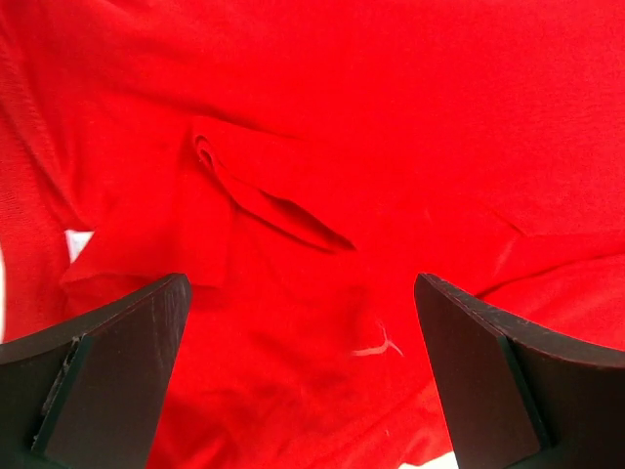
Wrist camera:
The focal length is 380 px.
[request] How much distance separates the camera from the red cloth at (300,155)?
[reply] Roughly 0.174 m.
